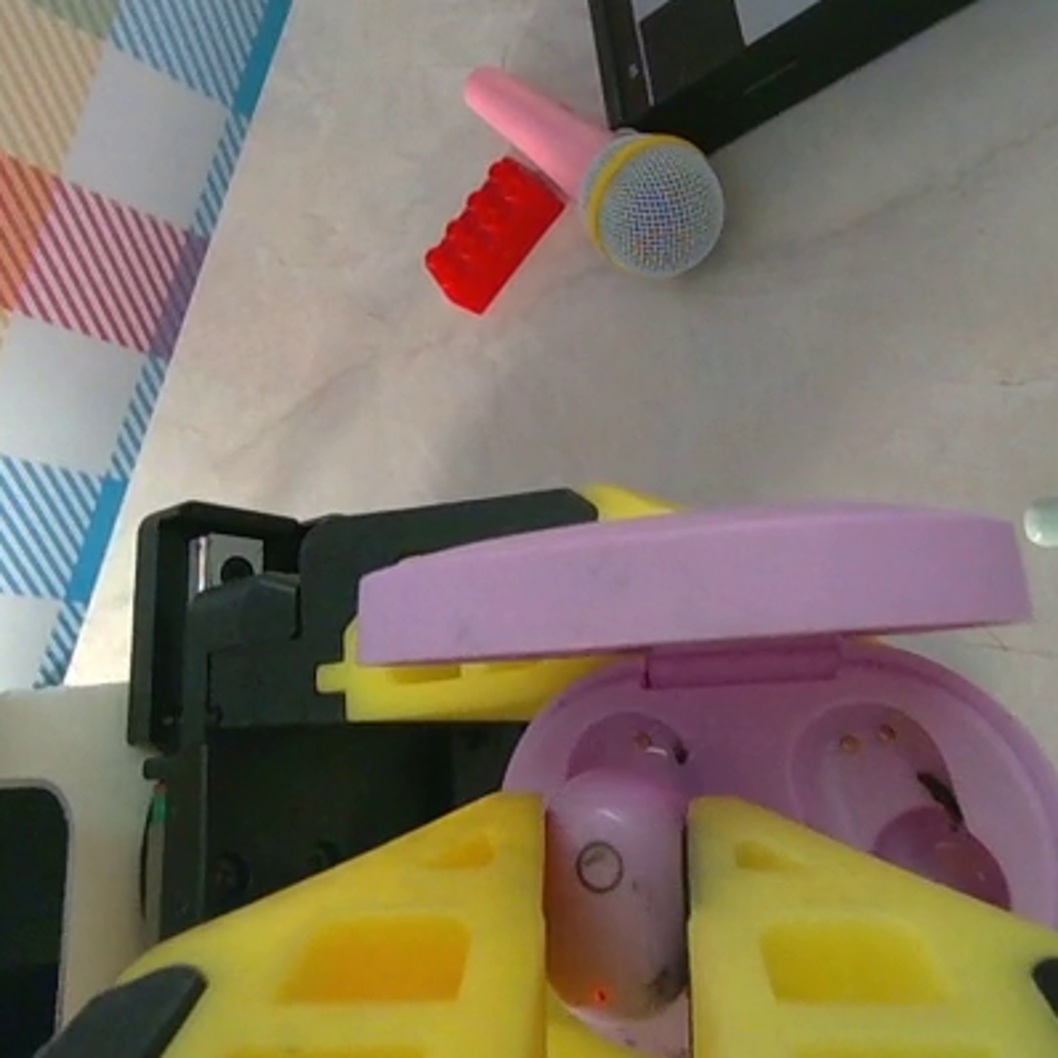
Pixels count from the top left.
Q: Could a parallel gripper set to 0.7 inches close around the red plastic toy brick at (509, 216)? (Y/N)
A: N
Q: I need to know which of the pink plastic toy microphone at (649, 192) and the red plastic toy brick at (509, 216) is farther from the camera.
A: The red plastic toy brick is the farther one.
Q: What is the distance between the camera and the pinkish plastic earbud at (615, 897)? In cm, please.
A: Approximately 8.3 centimeters.
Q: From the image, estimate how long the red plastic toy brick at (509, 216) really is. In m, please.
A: It's about 0.066 meters long.
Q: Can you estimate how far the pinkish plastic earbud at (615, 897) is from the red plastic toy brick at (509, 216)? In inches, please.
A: Roughly 15.6 inches in a straight line.
